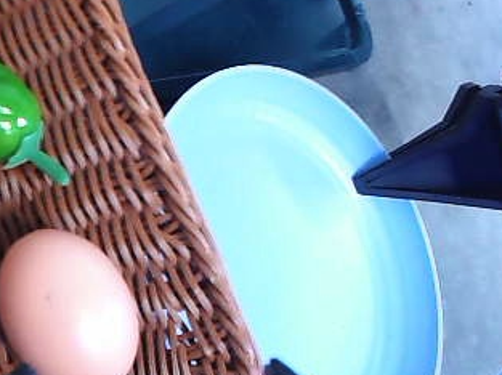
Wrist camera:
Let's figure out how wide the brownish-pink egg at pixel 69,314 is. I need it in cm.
5.7 cm.
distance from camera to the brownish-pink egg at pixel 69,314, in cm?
23.3 cm.
